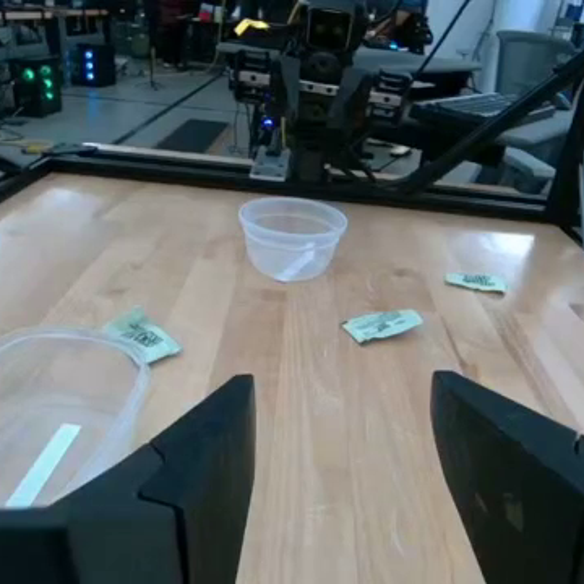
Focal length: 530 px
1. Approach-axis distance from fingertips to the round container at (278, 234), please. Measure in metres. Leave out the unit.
0.383
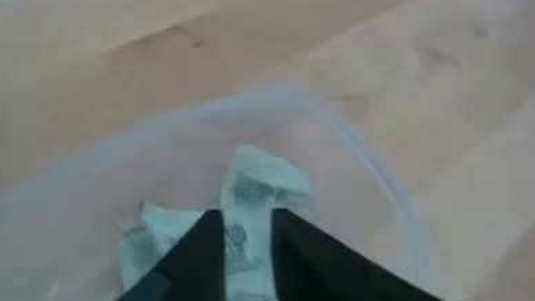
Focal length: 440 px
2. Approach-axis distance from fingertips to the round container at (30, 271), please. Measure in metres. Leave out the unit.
0.039
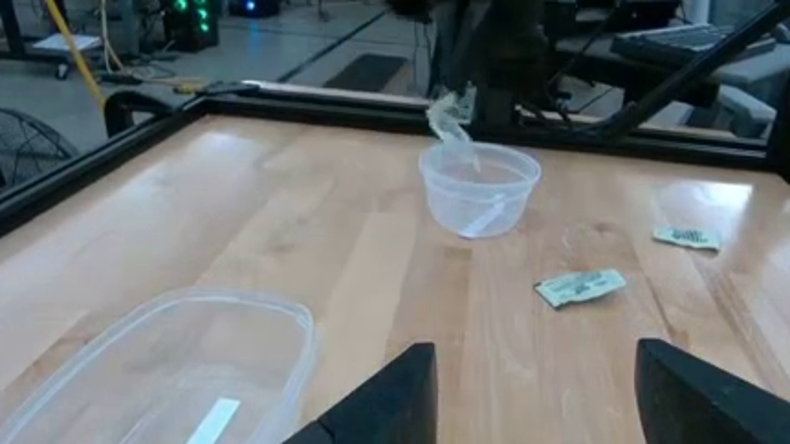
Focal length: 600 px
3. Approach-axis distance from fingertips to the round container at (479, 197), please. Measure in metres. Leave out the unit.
0.386
